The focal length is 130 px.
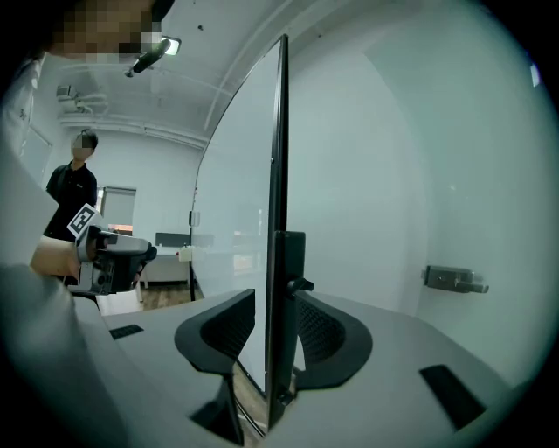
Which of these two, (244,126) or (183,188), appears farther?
(183,188)

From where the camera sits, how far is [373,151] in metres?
0.171

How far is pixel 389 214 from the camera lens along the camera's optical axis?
0.156 metres

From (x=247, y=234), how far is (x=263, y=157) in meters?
0.130

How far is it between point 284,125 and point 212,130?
11.409 feet

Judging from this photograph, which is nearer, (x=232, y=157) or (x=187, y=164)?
(x=232, y=157)

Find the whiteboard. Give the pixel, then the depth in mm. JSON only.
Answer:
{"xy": [278, 157], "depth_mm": 160}

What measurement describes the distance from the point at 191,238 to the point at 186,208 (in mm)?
1775

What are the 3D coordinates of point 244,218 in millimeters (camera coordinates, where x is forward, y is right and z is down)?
(234, -60, -12)

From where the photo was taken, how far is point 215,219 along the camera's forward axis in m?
0.402

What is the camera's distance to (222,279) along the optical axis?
330mm

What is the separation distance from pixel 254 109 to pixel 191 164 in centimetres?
298.1

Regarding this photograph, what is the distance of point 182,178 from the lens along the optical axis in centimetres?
228.3

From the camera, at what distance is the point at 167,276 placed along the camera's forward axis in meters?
2.078

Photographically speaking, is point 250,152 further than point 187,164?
No

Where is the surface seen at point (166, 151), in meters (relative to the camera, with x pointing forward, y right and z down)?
(2.005, -2.282, -1.490)

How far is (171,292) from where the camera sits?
1863mm

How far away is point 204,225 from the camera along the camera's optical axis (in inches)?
21.77
